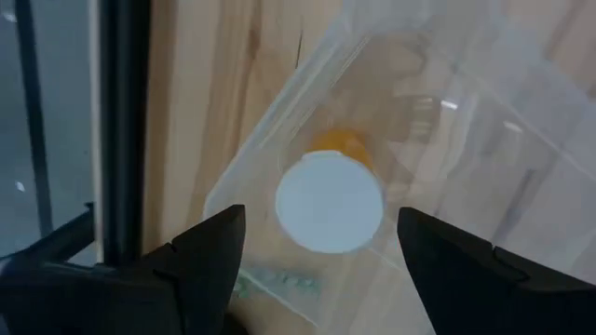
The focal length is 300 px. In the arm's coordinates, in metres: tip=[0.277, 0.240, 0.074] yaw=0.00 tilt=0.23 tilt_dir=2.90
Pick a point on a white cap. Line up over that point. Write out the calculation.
White cap: at (328, 194)
Going straight down, the gripper lands at: (331, 211)
Offset right in the image ≈ -0.002 m
Offset up in the image ≈ 0.007 m
Image right, in the arm's axes = (cos(yaw), sin(yaw)) = (cos(0.00), sin(0.00)) = (1.000, 0.000)
Image up, in the arm's axes = (-sin(yaw), cos(yaw)) = (0.000, 1.000)
Move = offset right · image right + offset up · image up = -0.002 · (1.000, 0.000) + 0.007 · (0.000, 1.000) = (-0.002, 0.007) m
Goal = tip + move = (0.277, 0.240) + (-0.002, 0.007) = (0.275, 0.247) m
Distance to move = √((-0.002)² + 0.007²) = 0.007 m
Already lined up (within 0.02 m)? 0.007 < 0.02, so yes
